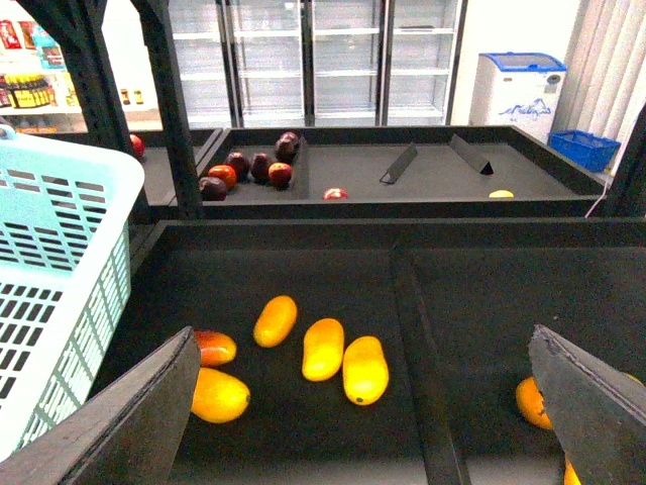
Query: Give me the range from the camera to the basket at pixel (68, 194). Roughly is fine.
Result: ~0.39 meters.
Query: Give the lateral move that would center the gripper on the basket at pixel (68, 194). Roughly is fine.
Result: Left: 0.26 meters.
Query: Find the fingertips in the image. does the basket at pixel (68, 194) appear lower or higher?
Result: Higher.
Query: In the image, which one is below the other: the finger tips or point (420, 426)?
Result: Point (420, 426).
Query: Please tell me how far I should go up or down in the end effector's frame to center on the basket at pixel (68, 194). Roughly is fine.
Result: Down: 0.08 meters.
